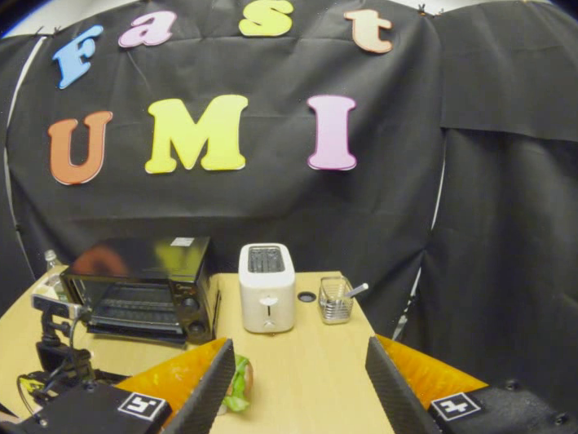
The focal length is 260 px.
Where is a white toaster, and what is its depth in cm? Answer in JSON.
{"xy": [266, 272], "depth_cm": 53.9}
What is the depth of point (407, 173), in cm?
84.2
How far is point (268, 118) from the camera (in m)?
0.750
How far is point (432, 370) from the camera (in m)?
0.090
